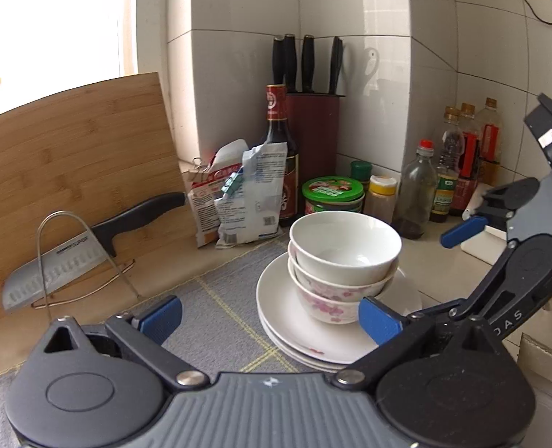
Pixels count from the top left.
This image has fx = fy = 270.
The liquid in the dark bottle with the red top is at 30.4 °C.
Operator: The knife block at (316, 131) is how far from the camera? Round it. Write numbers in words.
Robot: Forty-five centimetres.
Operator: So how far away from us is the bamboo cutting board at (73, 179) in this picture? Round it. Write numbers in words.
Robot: Twenty-seven centimetres.
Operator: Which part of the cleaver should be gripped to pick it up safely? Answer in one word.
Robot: Handle
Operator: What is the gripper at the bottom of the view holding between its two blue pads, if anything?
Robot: Nothing, it's open
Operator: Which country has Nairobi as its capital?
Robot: Kenya
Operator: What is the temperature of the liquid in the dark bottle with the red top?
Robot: The liquid is at 30.4 °C.
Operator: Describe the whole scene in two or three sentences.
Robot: This is a kitchen counter with a stack of bowls on white plates, set on a grey mat. Behind them are bottles, jars, packets and a block of knives, and a large wooden board and a cleaver are on the left. Black gripper parts with blue pads show at the bottom and right of the view.
